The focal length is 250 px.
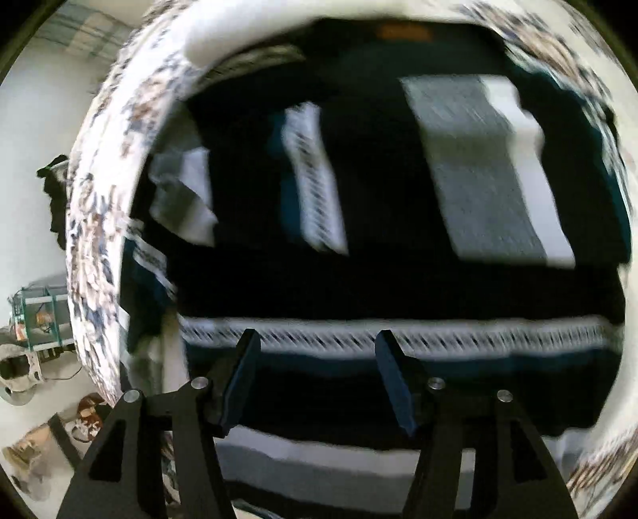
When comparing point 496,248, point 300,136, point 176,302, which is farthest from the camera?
point 176,302

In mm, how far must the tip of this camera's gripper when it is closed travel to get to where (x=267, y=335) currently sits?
53

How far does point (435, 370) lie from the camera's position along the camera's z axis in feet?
0.438

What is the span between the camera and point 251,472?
176mm

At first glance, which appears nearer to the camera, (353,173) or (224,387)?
(224,387)

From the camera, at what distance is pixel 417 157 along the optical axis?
0.433ft

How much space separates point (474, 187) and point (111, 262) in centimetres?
39.2

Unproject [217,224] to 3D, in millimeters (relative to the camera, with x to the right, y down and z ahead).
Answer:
(-78, -36, 178)

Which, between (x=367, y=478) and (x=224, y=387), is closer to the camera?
(x=224, y=387)

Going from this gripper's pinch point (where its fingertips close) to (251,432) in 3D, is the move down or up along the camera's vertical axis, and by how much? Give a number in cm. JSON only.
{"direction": "down", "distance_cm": 10.2}

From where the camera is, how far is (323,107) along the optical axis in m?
0.148

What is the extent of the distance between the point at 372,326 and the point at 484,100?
0.180m

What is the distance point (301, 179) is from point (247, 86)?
117mm

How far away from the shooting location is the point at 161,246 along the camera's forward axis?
200 mm

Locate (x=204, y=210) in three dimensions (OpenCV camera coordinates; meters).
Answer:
(-0.092, -0.049, 0.183)

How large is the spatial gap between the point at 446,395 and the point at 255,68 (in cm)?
26.9

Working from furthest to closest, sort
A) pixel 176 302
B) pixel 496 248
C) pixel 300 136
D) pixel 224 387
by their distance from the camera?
pixel 176 302, pixel 300 136, pixel 496 248, pixel 224 387

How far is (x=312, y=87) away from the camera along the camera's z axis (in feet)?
0.493

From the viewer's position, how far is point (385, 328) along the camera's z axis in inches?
5.61

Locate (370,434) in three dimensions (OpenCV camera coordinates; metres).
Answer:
(0.038, 0.116, 0.144)

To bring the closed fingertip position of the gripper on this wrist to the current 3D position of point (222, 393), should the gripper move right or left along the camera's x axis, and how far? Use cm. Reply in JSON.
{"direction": "left", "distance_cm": 3.3}

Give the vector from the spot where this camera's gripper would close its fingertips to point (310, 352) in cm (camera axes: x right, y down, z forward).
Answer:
(-0.6, 1.7, 2.7)

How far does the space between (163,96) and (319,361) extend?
0.350 metres

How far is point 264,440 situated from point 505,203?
0.834 ft

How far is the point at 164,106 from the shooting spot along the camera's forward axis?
0.205m

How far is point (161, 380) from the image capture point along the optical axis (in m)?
0.209
